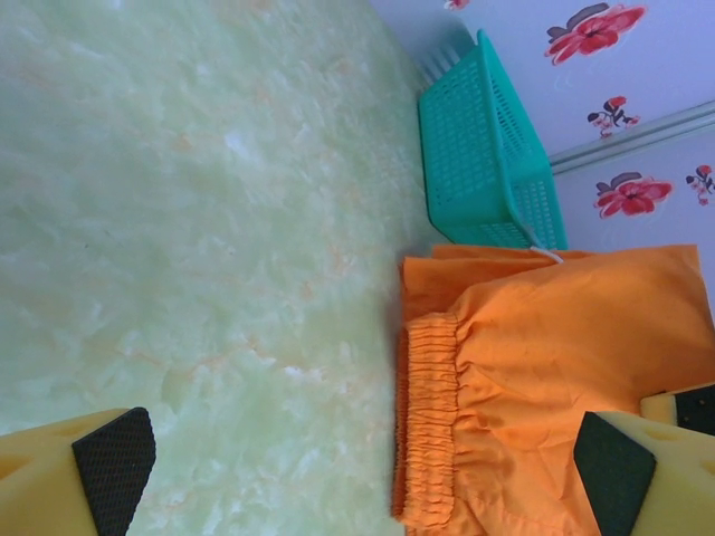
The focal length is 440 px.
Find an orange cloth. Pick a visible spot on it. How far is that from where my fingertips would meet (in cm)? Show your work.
Where the fingertips would meet: pixel (362, 404), depth ≈ 9.5 cm
Orange cloth: pixel (520, 341), depth ≈ 34.7 cm
Forward = object depth - fingertip depth = 34.7 - 9.5 = 25.2 cm
Right of the fingertips ≈ 12.8 cm
Down from the fingertips ≈ 2.8 cm
Distance = sqrt(forward^2 + right^2 + down^2) = sqrt(25.2^2 + 12.8^2 + 2.8^2) = 28.4 cm
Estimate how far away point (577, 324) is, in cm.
34.3
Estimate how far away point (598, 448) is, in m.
0.09
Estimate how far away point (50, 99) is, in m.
0.19
